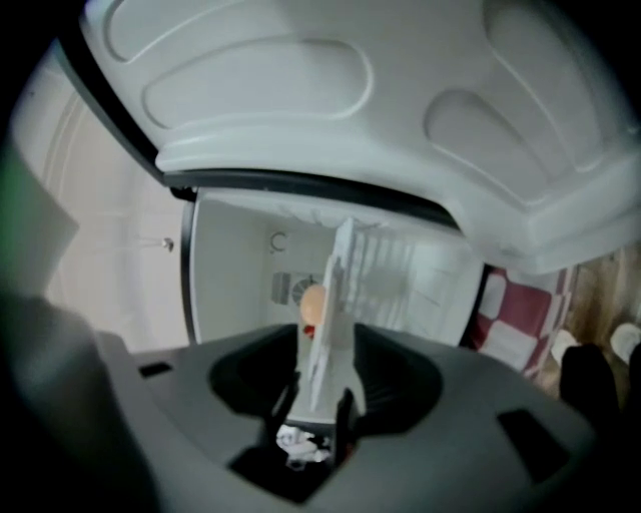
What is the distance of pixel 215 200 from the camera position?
175mm

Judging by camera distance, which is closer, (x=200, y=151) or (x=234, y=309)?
(x=200, y=151)

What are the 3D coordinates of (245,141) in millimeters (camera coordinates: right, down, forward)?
(-48, -69, 75)

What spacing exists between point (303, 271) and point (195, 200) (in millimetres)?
275

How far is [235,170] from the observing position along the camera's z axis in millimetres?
96

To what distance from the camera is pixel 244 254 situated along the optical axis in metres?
0.292

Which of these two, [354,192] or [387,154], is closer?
[387,154]

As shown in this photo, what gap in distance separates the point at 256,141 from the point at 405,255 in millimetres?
395

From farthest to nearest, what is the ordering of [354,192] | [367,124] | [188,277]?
1. [188,277]
2. [354,192]
3. [367,124]

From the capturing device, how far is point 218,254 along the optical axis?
0.700ft

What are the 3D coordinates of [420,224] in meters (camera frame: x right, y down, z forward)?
(0.116, -0.035, 0.162)

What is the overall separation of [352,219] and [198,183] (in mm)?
170

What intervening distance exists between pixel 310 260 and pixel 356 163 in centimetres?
30.9

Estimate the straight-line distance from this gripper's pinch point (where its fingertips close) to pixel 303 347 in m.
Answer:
0.357

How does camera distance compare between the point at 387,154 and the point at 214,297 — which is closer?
the point at 387,154

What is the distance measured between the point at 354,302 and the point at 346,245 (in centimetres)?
25.9

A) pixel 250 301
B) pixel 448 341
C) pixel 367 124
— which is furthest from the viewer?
pixel 250 301

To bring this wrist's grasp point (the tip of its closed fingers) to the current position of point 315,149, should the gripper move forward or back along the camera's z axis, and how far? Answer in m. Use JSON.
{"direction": "back", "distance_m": 0.030}

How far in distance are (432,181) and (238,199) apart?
0.646 ft

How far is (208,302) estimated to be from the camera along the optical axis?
0.655ft

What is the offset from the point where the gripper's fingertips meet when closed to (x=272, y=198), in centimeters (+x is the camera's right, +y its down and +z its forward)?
(-4.9, -11.4, 5.2)

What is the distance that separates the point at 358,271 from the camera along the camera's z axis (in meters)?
0.379

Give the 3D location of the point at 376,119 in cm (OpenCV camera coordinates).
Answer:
(2.8, -7.1, 6.2)

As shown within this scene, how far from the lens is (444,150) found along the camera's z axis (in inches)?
2.56

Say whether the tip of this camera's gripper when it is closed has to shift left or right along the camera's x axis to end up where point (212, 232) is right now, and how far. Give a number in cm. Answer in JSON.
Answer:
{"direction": "left", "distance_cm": 15.5}

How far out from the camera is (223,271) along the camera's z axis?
23.1 centimetres

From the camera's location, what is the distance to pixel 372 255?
374 millimetres
